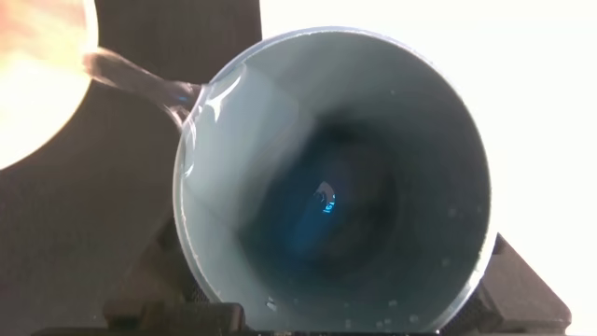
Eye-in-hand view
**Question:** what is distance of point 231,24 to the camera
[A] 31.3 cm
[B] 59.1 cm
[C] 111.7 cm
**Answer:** [A]

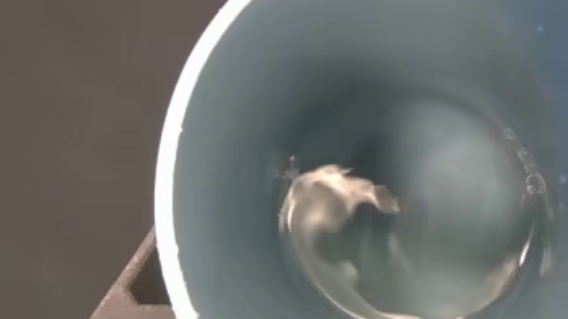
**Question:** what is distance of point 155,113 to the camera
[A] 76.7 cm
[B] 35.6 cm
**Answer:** [B]

